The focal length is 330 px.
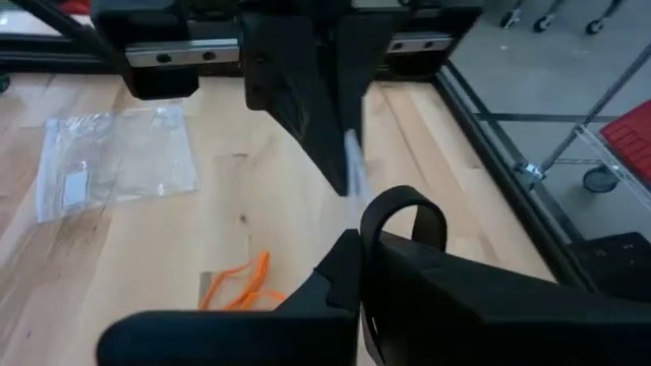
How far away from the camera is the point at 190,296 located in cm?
28.8

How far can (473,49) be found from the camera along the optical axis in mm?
2399

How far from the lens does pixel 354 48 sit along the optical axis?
0.491 ft

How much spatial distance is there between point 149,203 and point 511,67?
2571 mm

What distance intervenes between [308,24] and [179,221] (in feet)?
0.863

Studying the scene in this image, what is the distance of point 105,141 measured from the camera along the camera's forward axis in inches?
15.50

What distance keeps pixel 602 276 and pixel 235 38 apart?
665 millimetres

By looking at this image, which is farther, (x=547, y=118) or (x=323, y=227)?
(x=547, y=118)

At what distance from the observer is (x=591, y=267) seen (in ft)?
1.795

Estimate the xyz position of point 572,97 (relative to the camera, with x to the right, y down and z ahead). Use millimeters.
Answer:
(1588, -576, 2119)

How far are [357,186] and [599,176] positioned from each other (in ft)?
5.979

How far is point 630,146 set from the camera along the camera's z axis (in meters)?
1.046

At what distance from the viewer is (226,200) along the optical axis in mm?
360

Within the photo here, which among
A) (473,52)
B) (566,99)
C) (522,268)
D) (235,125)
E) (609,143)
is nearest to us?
(522,268)

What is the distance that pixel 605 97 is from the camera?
1077 mm

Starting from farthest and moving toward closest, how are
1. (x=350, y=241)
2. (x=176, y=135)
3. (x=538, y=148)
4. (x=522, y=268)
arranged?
(x=538, y=148)
(x=176, y=135)
(x=522, y=268)
(x=350, y=241)

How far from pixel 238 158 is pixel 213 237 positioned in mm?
114

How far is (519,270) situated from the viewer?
0.348 meters

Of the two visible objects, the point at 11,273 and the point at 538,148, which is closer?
the point at 11,273

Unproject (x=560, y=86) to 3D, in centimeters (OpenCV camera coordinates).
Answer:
(157.2, -66.5, 219.7)

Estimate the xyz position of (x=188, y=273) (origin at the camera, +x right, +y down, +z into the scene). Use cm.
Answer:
(-12.7, 8.1, 30.1)

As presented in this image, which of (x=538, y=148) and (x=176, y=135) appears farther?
(x=538, y=148)

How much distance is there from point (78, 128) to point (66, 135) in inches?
0.63
